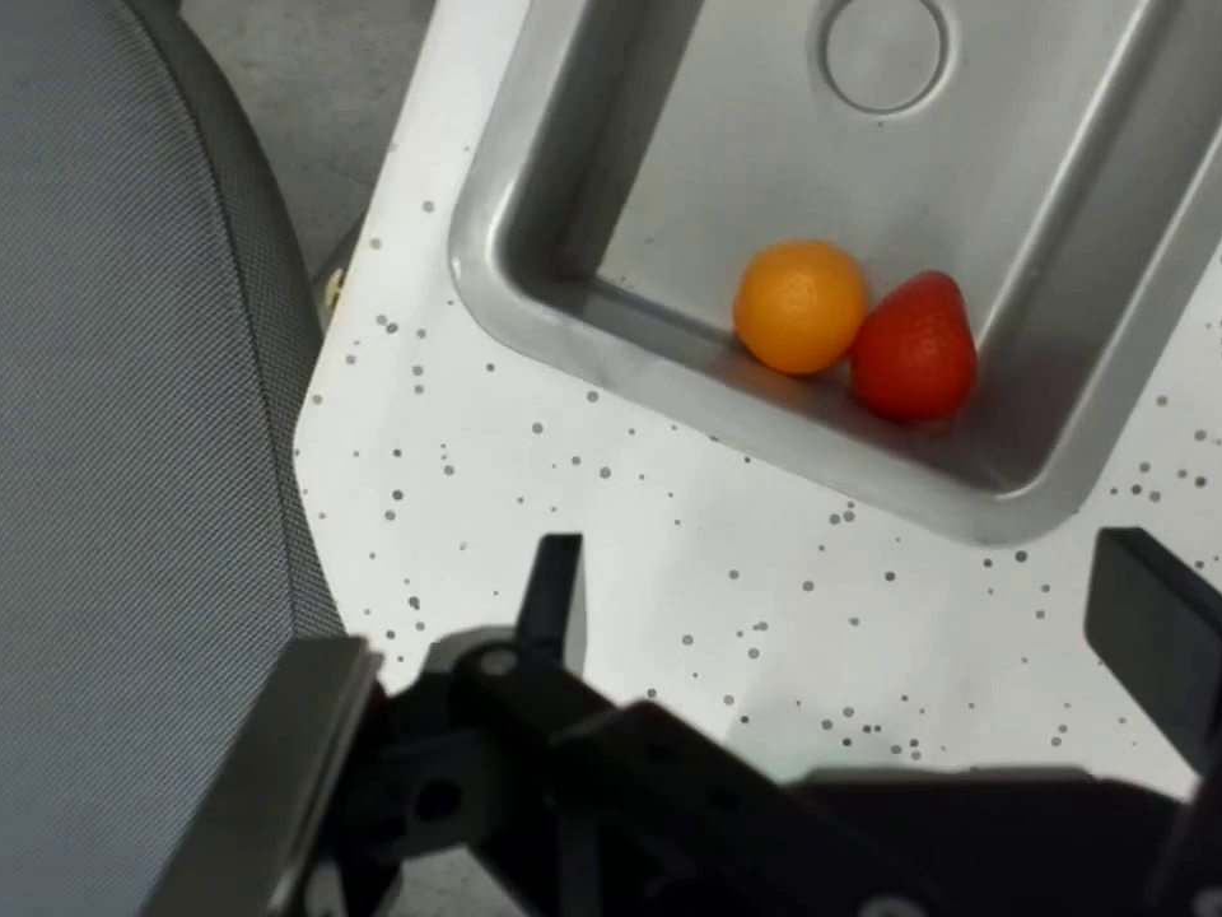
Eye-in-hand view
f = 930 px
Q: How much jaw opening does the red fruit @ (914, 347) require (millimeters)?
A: approx. 35 millimeters
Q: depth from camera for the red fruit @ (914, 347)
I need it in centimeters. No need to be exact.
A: approx. 26 centimeters
